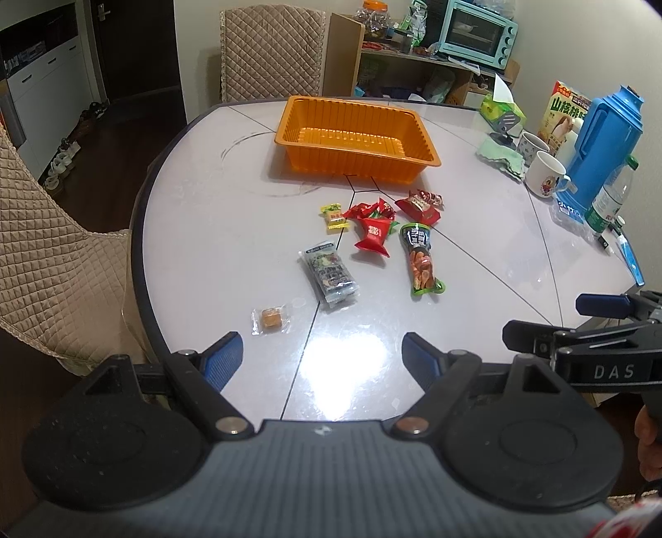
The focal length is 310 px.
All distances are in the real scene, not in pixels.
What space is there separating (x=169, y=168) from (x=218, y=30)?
3.594 feet

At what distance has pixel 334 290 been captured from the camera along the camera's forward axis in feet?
1.171

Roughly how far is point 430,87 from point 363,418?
5.380 feet

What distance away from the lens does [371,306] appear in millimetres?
375

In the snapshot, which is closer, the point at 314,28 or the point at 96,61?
the point at 314,28

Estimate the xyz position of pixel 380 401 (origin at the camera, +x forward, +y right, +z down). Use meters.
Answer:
(0.303, 0.061, 0.150)

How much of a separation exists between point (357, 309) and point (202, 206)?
28.3 centimetres

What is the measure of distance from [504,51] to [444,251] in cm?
146.7

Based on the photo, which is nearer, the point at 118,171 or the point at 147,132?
the point at 118,171

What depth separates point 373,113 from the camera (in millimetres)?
596

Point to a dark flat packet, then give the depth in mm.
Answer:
[329, 275], 366 mm

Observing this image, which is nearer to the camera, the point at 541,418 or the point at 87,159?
the point at 541,418

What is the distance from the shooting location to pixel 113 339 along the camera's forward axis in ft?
2.022

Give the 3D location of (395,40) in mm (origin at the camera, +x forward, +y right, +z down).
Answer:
(1064, 314, -962)

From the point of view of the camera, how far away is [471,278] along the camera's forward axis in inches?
16.41

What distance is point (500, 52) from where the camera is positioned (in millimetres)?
1118

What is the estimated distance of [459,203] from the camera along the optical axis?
52.1 cm

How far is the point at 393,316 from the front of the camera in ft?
1.210

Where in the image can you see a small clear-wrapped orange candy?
(271,319)
